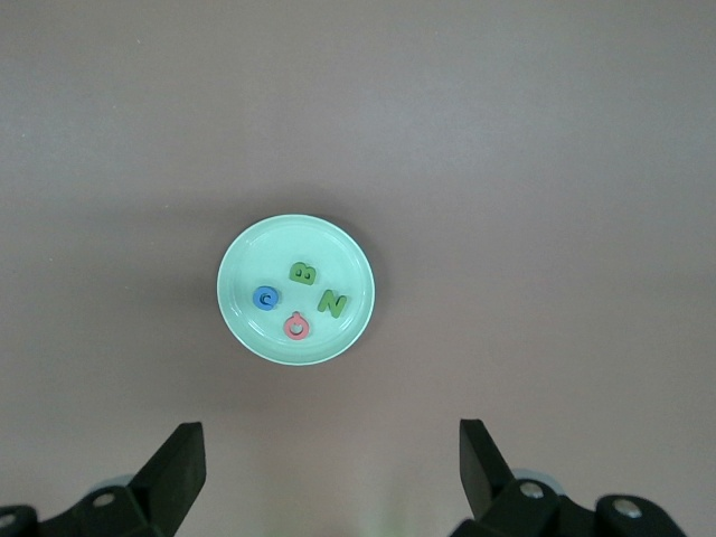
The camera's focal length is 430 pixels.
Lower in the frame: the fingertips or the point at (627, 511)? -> The point at (627, 511)
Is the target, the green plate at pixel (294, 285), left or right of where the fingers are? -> Left
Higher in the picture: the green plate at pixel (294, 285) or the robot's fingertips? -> The green plate at pixel (294, 285)
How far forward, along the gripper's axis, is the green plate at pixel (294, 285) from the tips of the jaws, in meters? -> 0.406 meters
